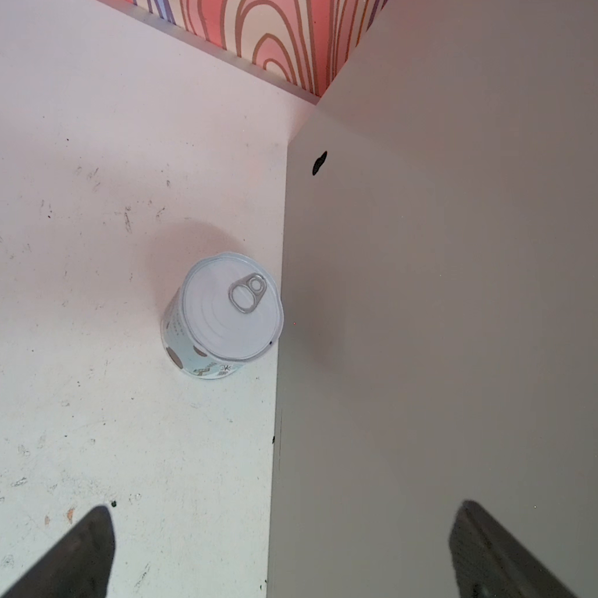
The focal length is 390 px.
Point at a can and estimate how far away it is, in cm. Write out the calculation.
Location: (224, 314)
Edges: (177, 290), (271, 348)
Size in the image = √((271 − 177)² + (348 − 290)²) = 110 px
Real size ≈ 7.3 cm
Distance = focal length × real size / size in the image = 390 × 7.3 / 110 = 25.9 cm
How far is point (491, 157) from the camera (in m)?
0.180
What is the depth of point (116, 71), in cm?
35.4
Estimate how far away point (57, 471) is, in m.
0.244
